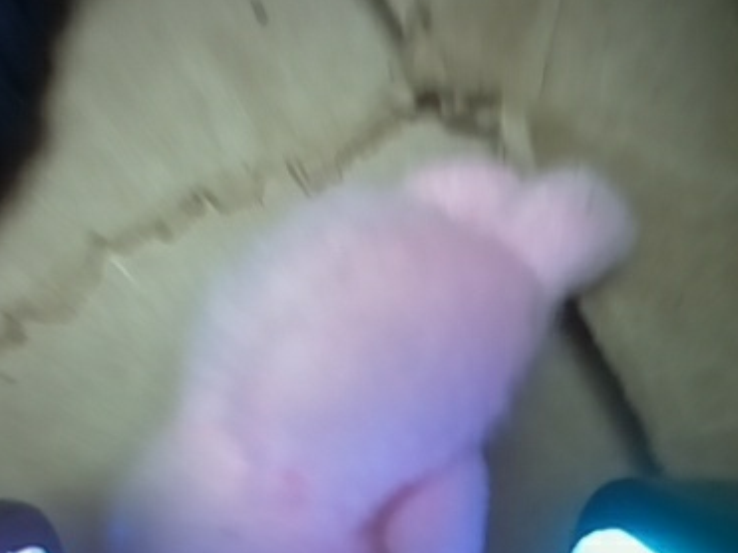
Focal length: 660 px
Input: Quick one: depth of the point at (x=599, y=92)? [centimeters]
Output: 11.2 centimeters
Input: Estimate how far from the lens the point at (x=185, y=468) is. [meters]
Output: 0.070 meters
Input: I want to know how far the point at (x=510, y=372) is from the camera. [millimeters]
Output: 73 millimeters
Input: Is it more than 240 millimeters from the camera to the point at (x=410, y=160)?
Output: nope
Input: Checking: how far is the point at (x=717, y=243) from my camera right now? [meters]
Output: 0.107 meters
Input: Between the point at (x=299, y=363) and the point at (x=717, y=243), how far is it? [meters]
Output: 0.075 meters
